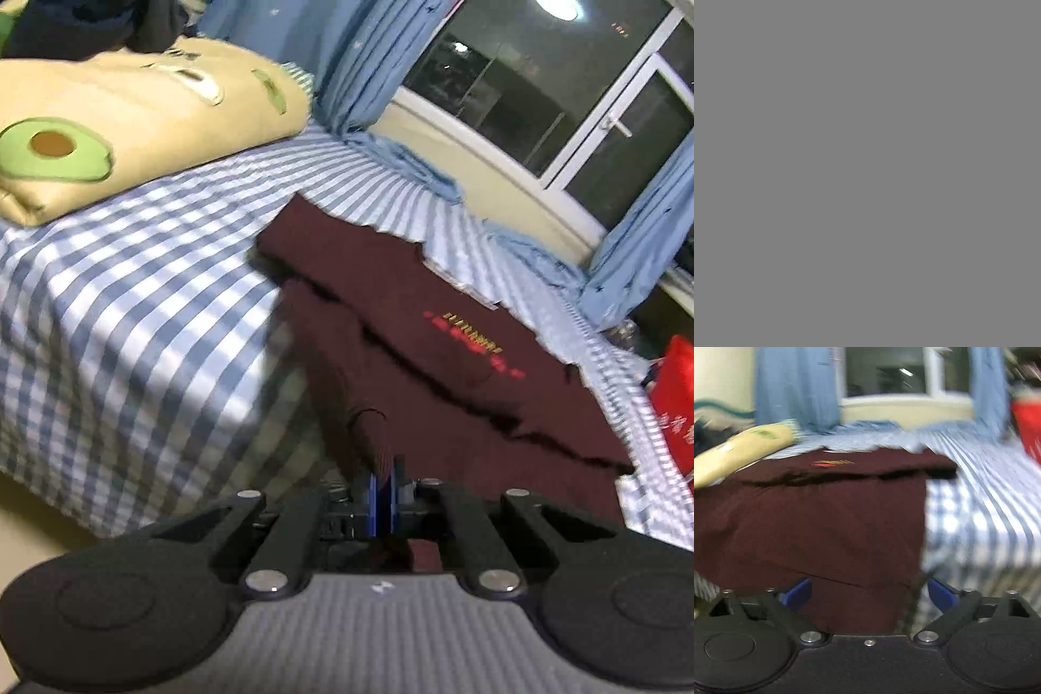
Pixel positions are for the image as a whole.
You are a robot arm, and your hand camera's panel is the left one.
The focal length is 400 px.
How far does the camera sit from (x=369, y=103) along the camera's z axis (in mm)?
1286

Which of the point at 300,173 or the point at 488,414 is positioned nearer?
the point at 488,414

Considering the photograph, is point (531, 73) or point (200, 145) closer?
point (200, 145)

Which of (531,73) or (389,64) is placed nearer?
(389,64)

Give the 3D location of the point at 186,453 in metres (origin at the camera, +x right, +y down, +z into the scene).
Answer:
(-0.134, 0.085, 0.301)

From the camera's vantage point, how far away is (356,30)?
45.85 inches

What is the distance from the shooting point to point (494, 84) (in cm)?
139.0

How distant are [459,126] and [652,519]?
1.567 meters

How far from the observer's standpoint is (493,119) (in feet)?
4.840

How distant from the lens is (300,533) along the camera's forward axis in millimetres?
75

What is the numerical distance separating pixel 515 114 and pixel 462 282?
1.250 m

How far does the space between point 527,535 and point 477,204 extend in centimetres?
175.0

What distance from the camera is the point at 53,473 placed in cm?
33.4

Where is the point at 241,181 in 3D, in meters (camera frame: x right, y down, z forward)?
(-0.174, -0.269, 0.589)

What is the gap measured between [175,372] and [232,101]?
54.4 centimetres

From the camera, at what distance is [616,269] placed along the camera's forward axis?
134.6cm

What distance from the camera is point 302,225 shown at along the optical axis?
1.632ft
